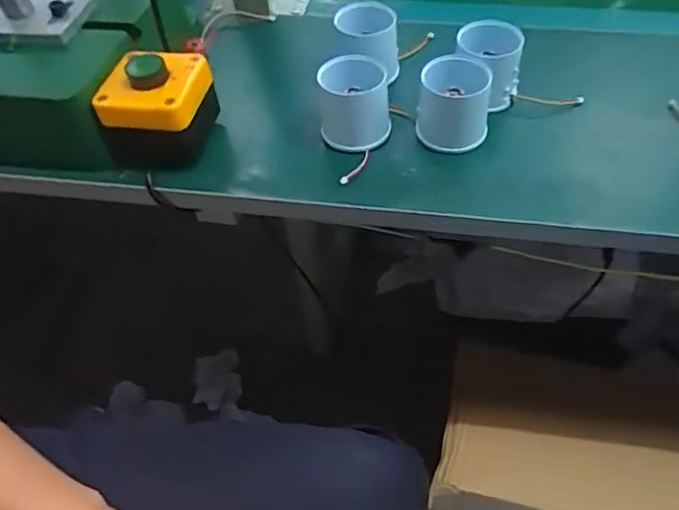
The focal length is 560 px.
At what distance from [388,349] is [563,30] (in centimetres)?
67.8

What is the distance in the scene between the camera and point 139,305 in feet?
3.66

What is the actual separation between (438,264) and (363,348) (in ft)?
0.92

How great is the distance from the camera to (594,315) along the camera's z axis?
45.62 inches

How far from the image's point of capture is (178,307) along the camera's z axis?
3.670 feet

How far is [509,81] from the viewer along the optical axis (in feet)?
1.44

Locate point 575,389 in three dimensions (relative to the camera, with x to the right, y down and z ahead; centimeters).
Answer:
(27.5, 15.7, 64.4)

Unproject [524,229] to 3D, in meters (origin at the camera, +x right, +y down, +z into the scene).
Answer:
(0.130, -0.018, 0.387)

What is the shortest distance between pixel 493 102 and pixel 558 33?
154 mm

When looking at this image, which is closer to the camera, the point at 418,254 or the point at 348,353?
the point at 348,353

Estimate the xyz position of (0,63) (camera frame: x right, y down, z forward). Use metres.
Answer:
(-0.264, -0.150, 0.451)

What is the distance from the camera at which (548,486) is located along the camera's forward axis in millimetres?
559

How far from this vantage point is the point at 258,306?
110.8 centimetres

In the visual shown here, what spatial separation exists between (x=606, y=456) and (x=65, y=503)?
0.50 metres

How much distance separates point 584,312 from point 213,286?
2.504 feet

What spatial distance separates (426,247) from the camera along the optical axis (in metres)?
1.21

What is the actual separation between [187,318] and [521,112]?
33.12 inches

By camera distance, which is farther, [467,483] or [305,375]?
[305,375]

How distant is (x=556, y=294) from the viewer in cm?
115.0

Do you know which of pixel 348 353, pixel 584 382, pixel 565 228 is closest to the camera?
pixel 565 228

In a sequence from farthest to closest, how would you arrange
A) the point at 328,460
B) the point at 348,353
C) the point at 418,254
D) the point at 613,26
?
the point at 418,254, the point at 348,353, the point at 613,26, the point at 328,460

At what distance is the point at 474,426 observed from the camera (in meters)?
0.60

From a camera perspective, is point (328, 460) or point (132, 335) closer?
point (328, 460)
